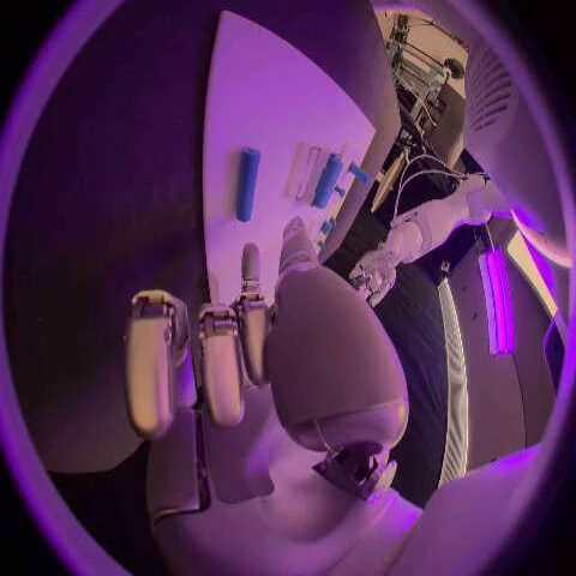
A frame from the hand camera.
What's the spatial distance between the surface at (191, 208) and the surface at (300, 185)? [cm]
12.7 centimetres
what depth is the surface at (227, 135) at
[cm]
8.8 centimetres
does the camera sit more than 6 centimetres from the surface at (291, 162)
(yes/no)
yes
Are the camera and the surface at (277, 225) separated by more than 51 centimetres? (yes/no)
no
